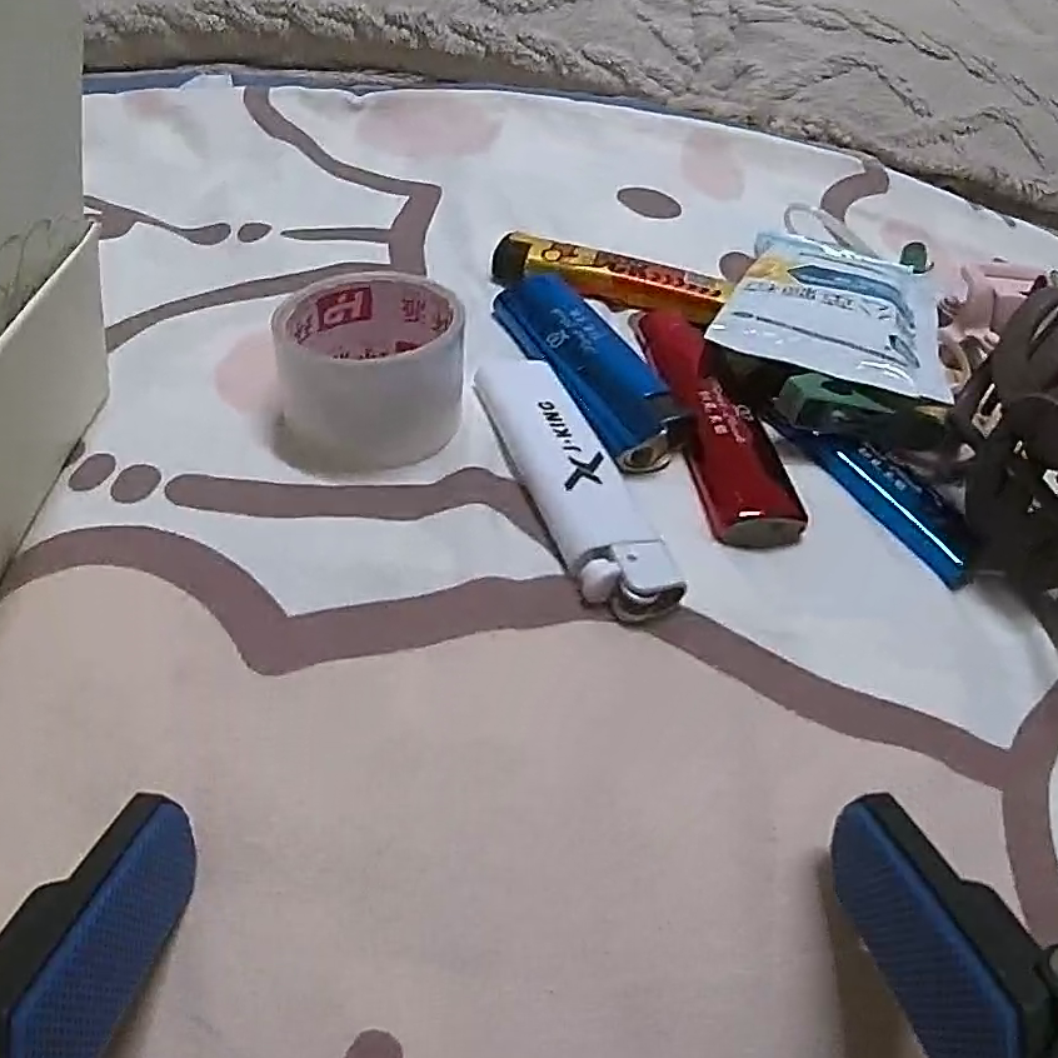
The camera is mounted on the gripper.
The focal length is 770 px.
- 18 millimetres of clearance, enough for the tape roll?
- no
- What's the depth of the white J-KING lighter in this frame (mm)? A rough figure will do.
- 143 millimetres
